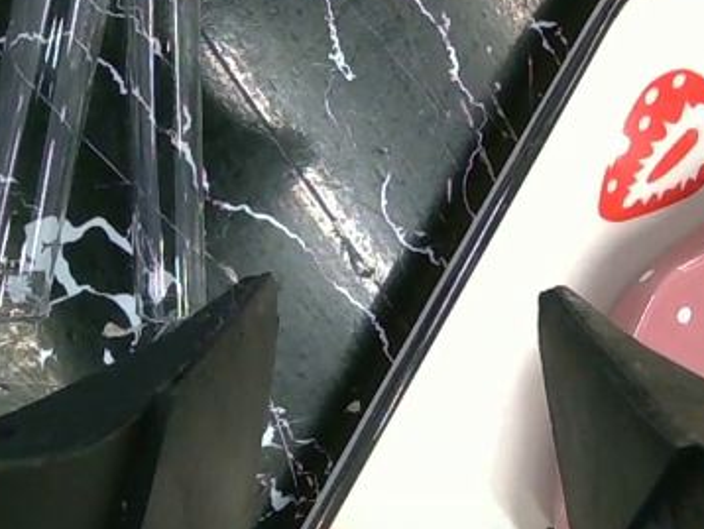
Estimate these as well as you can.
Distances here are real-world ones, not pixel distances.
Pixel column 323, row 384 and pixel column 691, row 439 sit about 17.4 centimeters from each other.
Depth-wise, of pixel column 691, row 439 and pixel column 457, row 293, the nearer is pixel column 691, row 439.
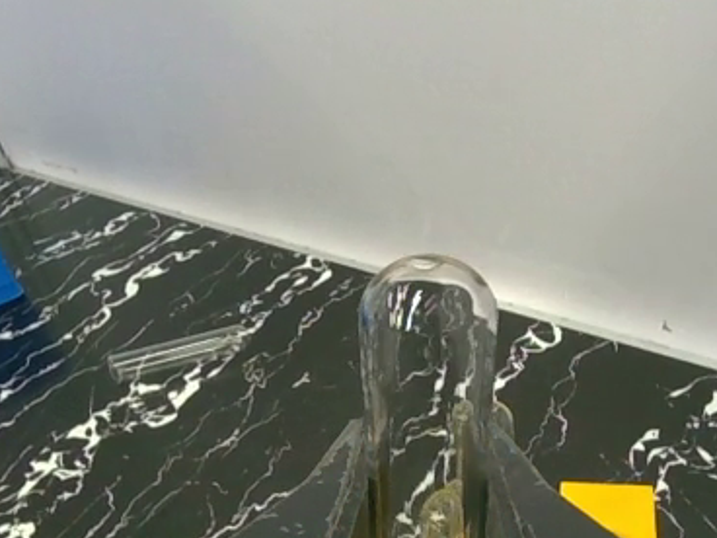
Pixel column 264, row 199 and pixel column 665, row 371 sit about 39.0 centimeters from each other.
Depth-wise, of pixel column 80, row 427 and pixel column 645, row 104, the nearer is pixel column 645, row 104.
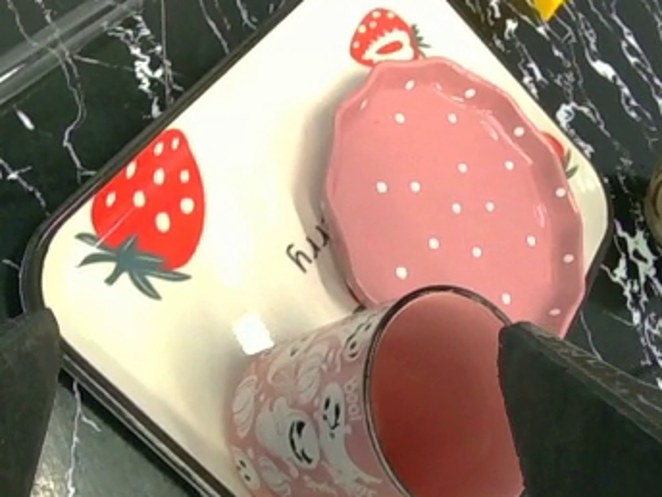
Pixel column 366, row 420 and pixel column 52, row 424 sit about 14.3 centimeters from each other.
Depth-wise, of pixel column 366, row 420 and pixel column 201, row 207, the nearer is pixel column 366, row 420.
